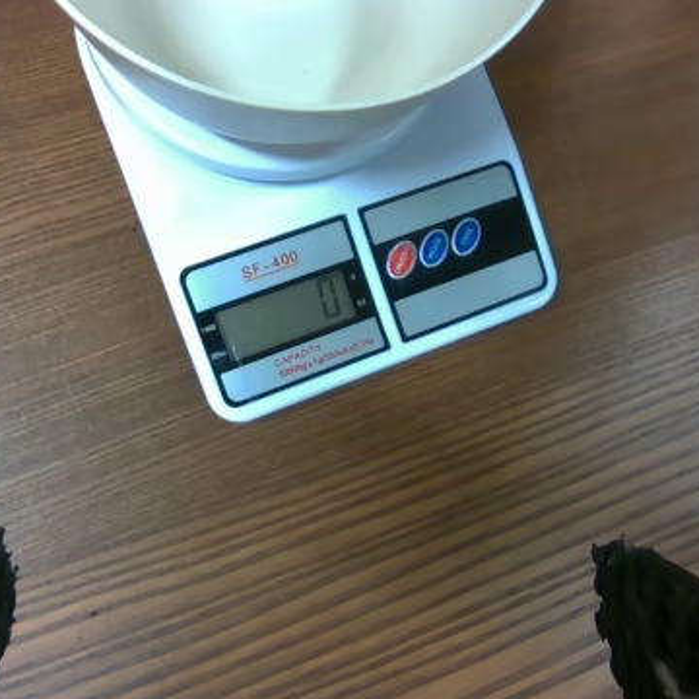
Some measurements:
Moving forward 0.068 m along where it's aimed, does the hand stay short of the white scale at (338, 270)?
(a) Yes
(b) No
a

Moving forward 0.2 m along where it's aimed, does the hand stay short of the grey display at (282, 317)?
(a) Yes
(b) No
b

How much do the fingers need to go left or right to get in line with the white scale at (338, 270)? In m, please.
Right 0.008 m.

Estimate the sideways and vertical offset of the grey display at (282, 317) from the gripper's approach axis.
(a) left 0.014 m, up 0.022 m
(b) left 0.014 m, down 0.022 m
b

